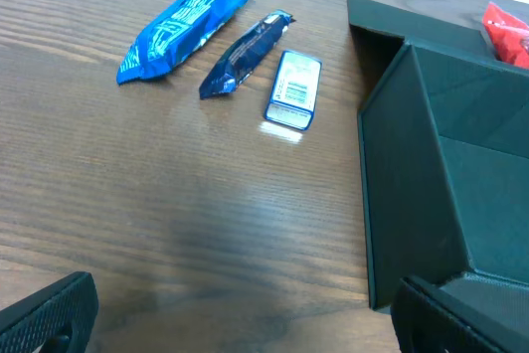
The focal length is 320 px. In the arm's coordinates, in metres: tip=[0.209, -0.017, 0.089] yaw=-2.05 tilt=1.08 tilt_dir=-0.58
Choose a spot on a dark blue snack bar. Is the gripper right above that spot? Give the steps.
Dark blue snack bar: at (236, 65)
Spot straight below the gripper: (203, 341)
Error right in the picture ≈ 0.009 m
Error up in the picture ≈ 0.206 m
Picture right, in the arm's axes = (cos(yaw), sin(yaw)) = (cos(-2.05), sin(-2.05)) = (-0.461, -0.887)
Picture up, in the arm's axes = (-sin(yaw), cos(yaw)) = (0.887, -0.461)
Move = error right × picture right + error up × picture up = 0.009 × (-0.461, -0.887) + 0.206 × (0.887, -0.461) = (0.179, -0.103) m
Target = tip + move = (0.209, -0.017) + (0.179, -0.103) = (0.388, -0.120) m
Distance to move = √(0.179² + (-0.103)²) = 0.207 m
Lined up (within 0.02 m)? 0.207 ≥ 0.02, so no
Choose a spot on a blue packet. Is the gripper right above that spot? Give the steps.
Blue packet: at (181, 30)
Spot straight below the gripper: (203, 341)
Error right in the picture ≈ -0.039 m
Error up in the picture ≈ 0.225 m
Picture right, in the arm's axes = (cos(yaw), sin(yaw)) = (cos(-2.05), sin(-2.05)) = (-0.461, -0.887)
Picture up, in the arm's axes = (-sin(yaw), cos(yaw)) = (0.887, -0.461)
Move = error right × picture right + error up × picture up = -0.039 × (-0.461, -0.887) + 0.225 × (0.887, -0.461) = (0.218, -0.069) m
Target = tip + move = (0.209, -0.017) + (0.218, -0.069) = (0.427, -0.086) m
Distance to move = √(0.218² + (-0.069)²) = 0.229 m
Lined up (within 0.02 m)? 0.229 ≥ 0.02, so no
